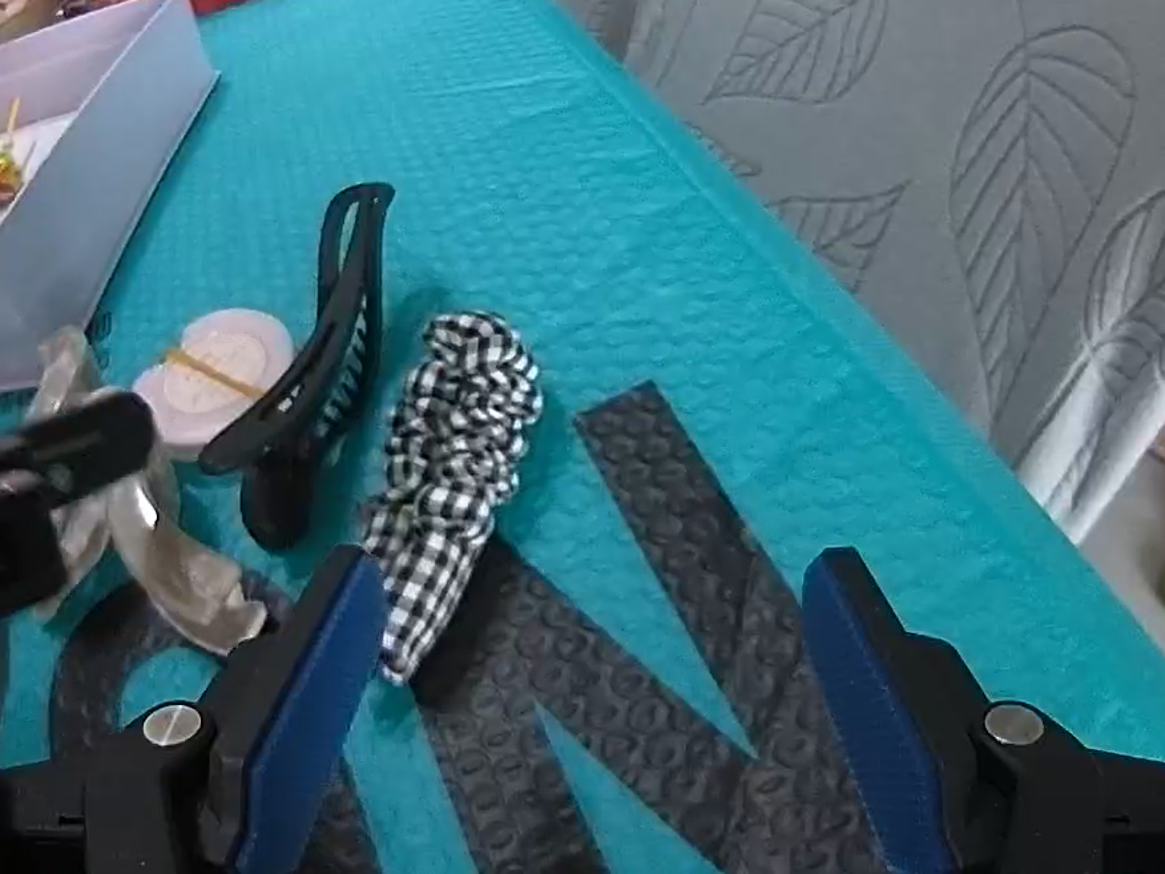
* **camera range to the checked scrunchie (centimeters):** 18.7
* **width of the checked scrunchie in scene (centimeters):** 2.8
